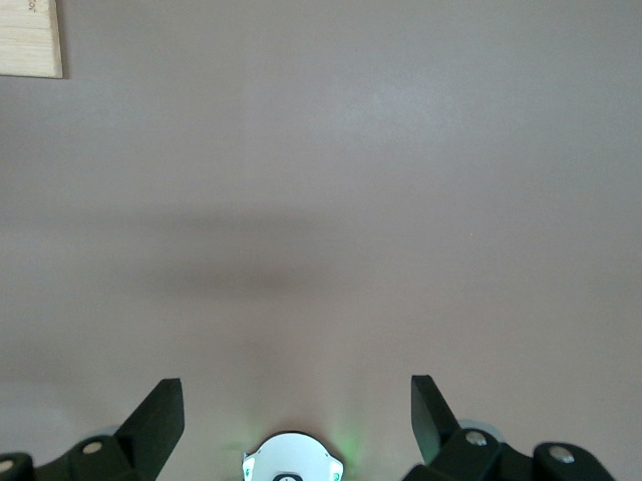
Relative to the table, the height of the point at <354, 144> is 0.0 cm.
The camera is 62.0 cm above the table.
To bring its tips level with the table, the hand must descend 47.4 cm.
